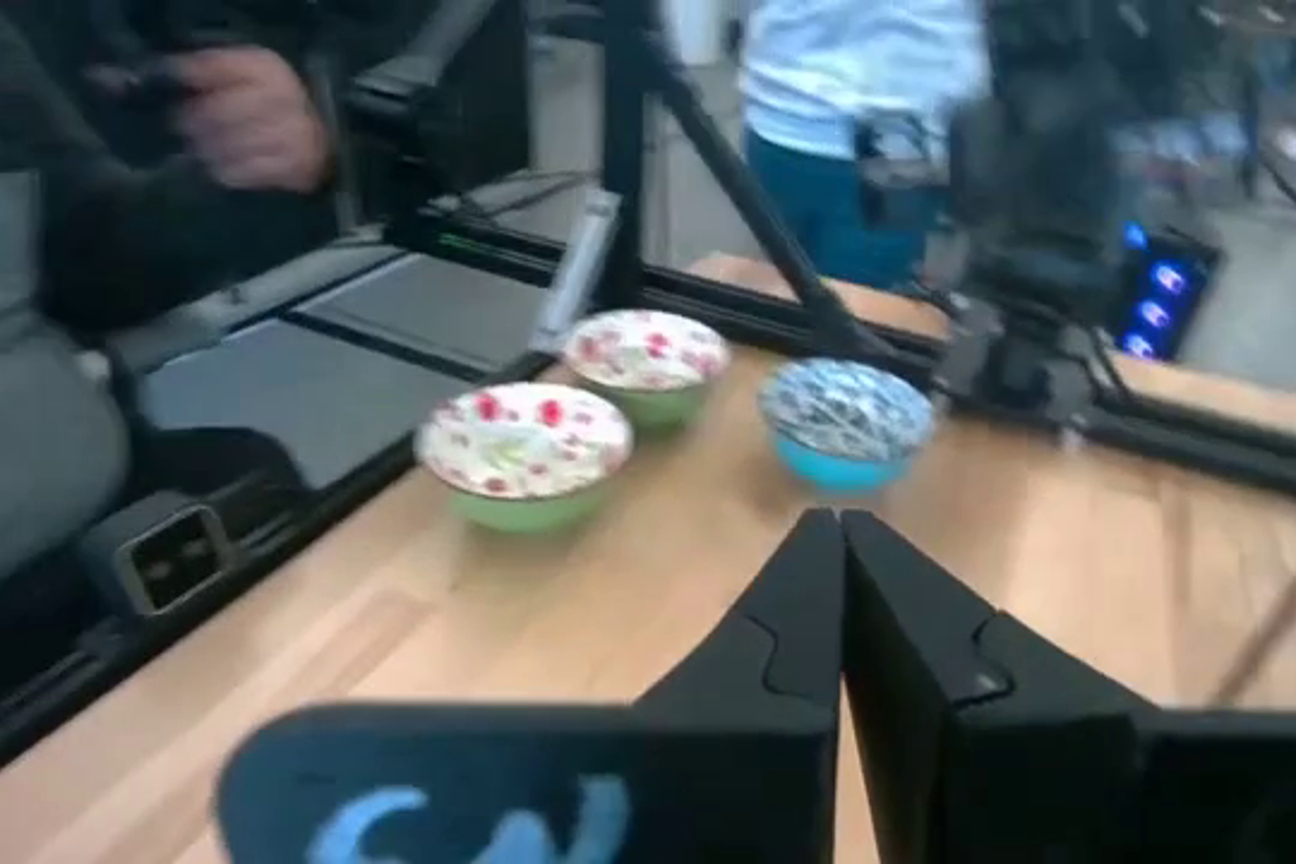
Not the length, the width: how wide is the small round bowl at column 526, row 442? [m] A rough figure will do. 0.12
